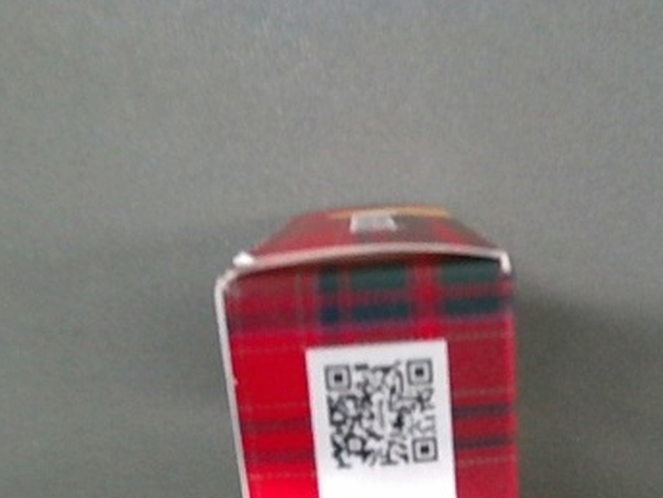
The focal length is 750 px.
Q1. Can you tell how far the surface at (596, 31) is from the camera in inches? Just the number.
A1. 7.3

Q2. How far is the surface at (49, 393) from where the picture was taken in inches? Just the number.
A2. 8.3

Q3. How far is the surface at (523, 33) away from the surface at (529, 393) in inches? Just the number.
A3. 3.7

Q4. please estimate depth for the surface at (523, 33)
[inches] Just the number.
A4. 7.4

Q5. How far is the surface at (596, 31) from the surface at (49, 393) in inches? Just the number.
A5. 6.8

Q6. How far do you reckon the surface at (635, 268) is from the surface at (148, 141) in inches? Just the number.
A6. 5.1

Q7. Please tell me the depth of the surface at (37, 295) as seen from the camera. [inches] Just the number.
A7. 8.2

